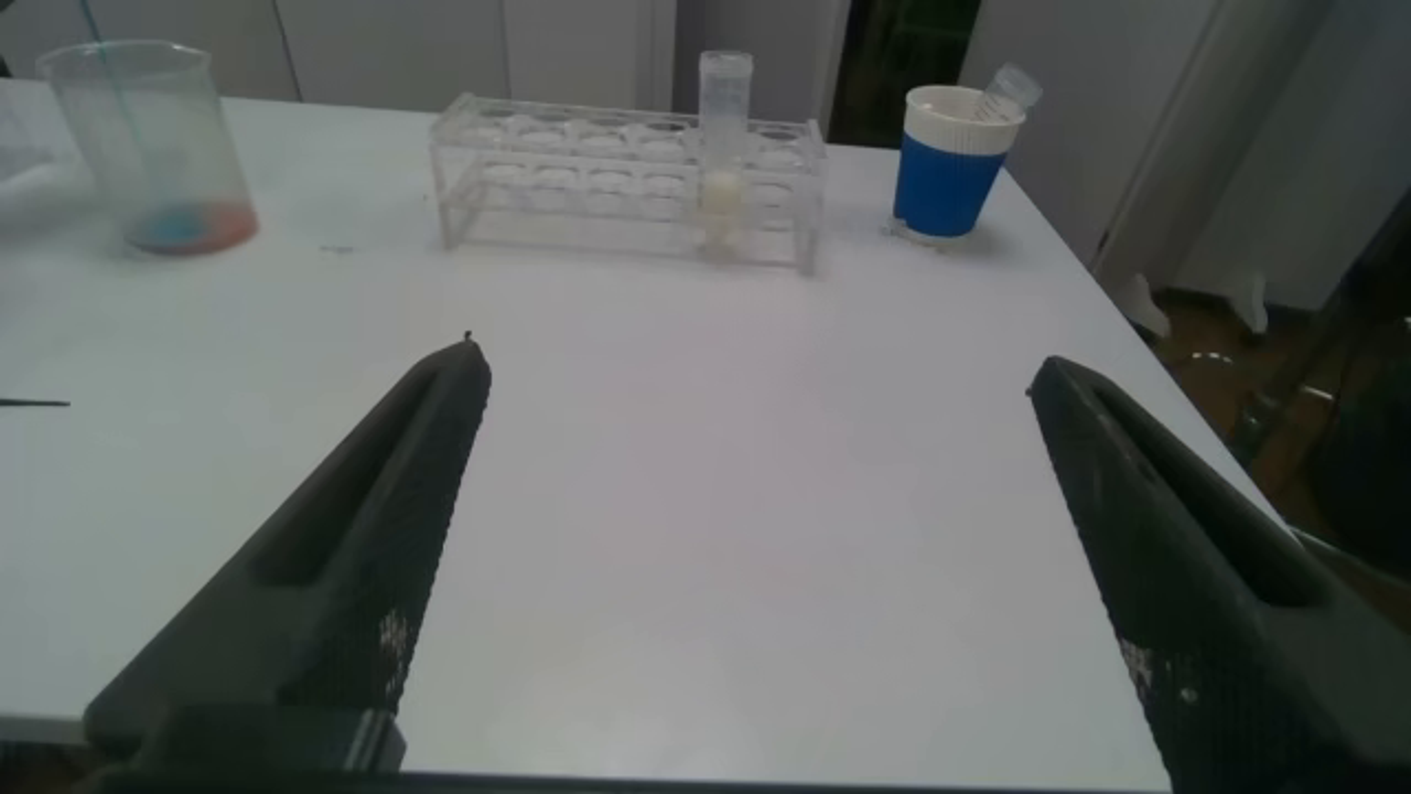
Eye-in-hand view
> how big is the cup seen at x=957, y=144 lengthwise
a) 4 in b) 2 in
a) 4 in
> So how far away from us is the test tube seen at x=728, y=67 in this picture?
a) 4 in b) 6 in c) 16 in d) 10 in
c) 16 in
